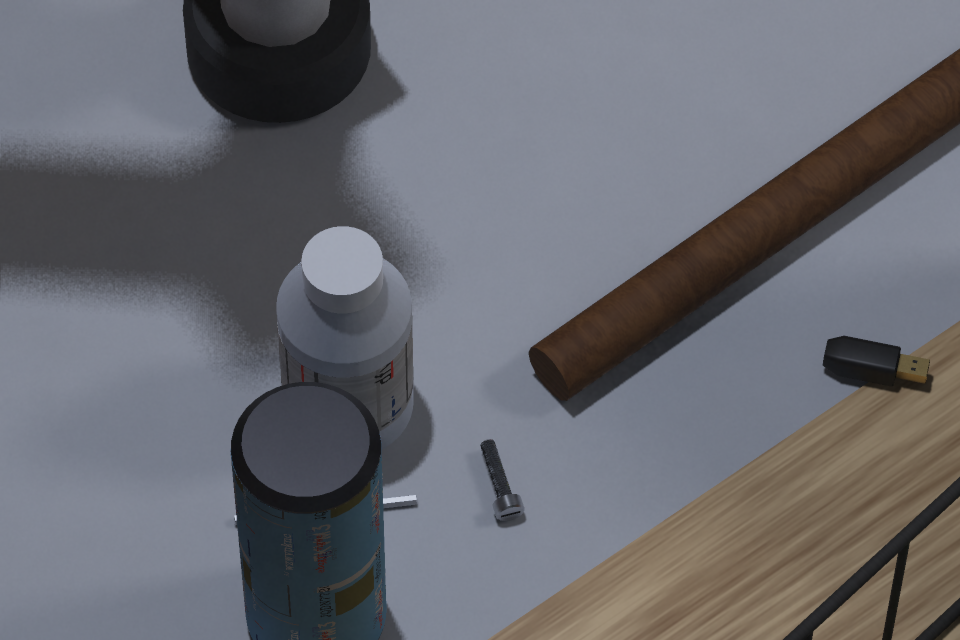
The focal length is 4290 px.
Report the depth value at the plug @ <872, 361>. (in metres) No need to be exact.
1.7 meters.

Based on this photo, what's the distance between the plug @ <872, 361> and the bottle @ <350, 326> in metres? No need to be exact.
0.2 meters.

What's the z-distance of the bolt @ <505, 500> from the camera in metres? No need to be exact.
1.6 meters.

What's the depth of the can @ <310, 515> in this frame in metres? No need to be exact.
1.5 meters.

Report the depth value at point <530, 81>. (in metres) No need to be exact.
1.7 meters.

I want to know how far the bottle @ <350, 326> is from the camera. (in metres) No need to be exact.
1.6 meters.

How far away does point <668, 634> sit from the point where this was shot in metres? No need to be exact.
1.6 meters.

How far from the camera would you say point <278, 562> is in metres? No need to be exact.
1.5 meters.

